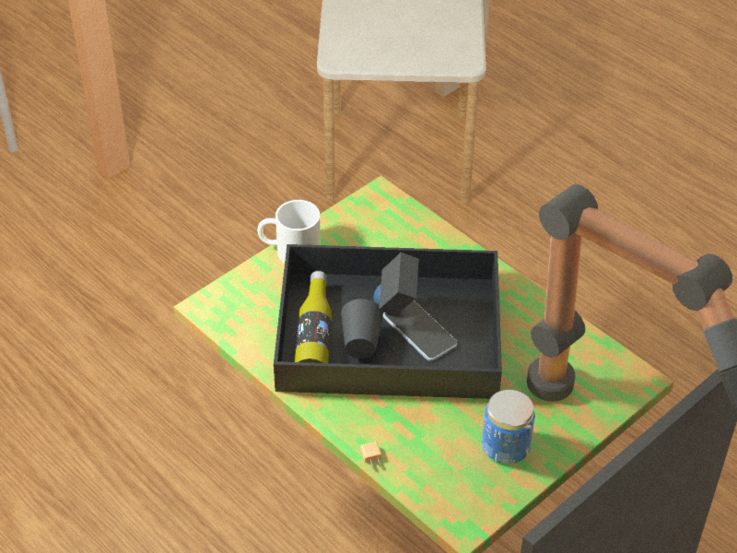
Now determine: the spot at (625,272) or the plug at (371,452), which is farther from the camera?
The spot at (625,272)
Of the two, the spot at (301,271) and the spot at (590,300), which is closest to the camera?
The spot at (301,271)
How far does the bottle at (314,323) lie from the point of view of this shot, in m?
2.55 m
